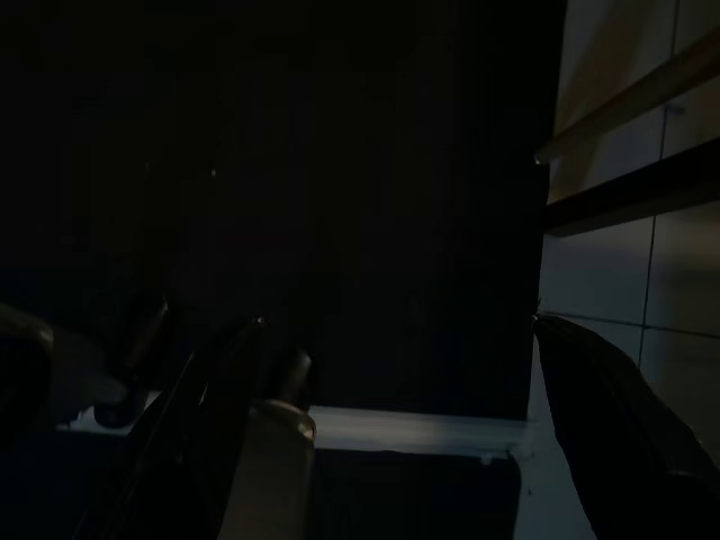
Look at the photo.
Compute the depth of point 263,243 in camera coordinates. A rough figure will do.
Approximately 67 cm.

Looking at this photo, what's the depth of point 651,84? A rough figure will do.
Approximately 51 cm.

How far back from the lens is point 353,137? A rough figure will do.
Approximately 69 cm.

